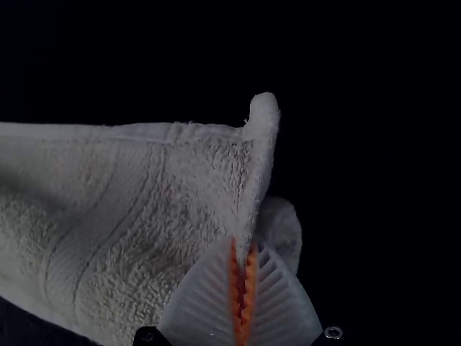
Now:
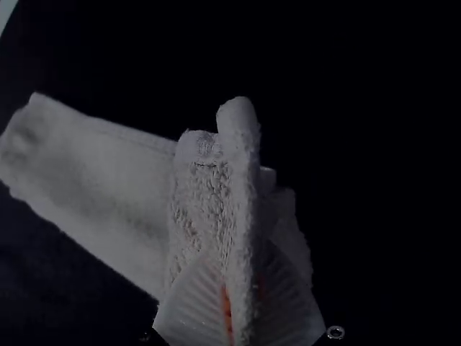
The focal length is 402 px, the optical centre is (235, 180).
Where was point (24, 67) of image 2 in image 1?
out of view
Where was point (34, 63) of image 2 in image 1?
out of view
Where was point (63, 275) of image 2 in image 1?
out of view
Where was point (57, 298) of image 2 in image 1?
out of view
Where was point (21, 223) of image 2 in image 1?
out of view
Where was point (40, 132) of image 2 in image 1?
out of view
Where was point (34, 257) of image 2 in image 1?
out of view
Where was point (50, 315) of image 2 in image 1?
out of view
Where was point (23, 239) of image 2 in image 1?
out of view
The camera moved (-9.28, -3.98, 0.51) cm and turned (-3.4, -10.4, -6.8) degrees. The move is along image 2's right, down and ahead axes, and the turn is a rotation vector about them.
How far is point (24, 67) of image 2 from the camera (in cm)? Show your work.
Match in image 1: out of view, so can't triangulate
Depth by eye ≈ 42.6 cm
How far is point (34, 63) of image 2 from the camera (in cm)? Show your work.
Match in image 1: out of view, so can't triangulate
Depth by eye ≈ 41.1 cm
